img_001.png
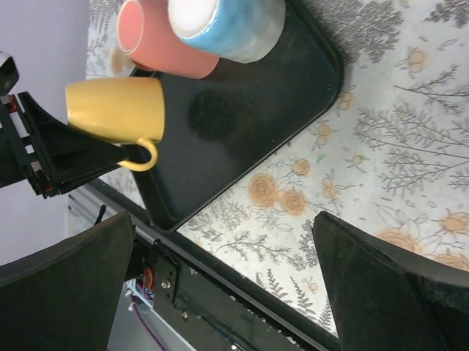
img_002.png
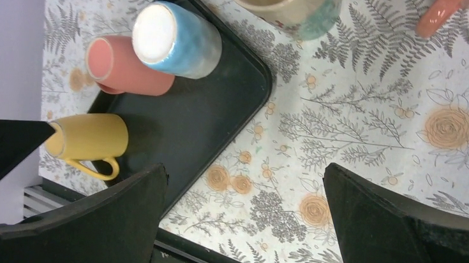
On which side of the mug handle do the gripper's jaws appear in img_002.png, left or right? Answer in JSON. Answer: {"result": "left"}
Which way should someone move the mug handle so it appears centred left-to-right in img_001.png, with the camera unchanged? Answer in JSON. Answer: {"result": "right"}
